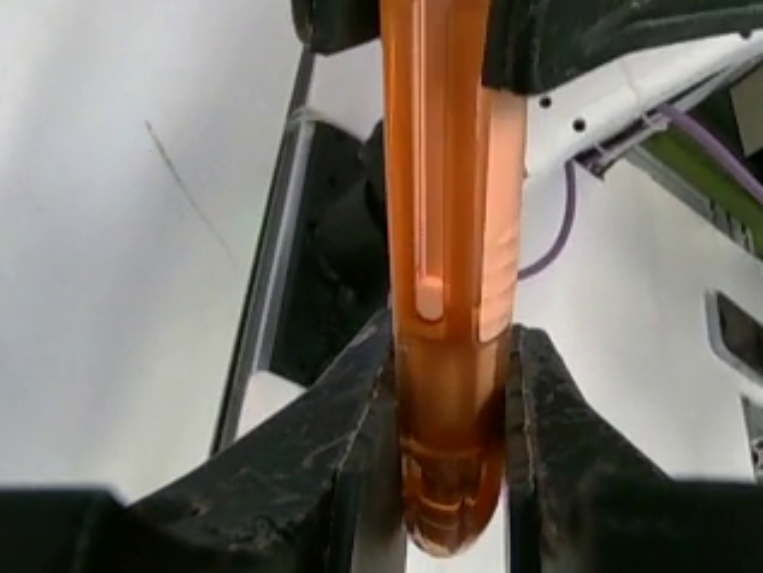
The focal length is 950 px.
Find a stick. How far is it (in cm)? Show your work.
Position in the image: (446, 128)
Edges: (389, 222), (519, 217)
Size in pixels = √((519 - 389)² + (222 - 217)²) = 130 px
Real size ≈ 1.4 cm
Depth = focal length × real size / size in pixels = 950 × 1.4 / 130 = 10.2 cm
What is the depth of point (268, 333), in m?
0.530
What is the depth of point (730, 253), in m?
1.033
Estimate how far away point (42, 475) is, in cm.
41.4
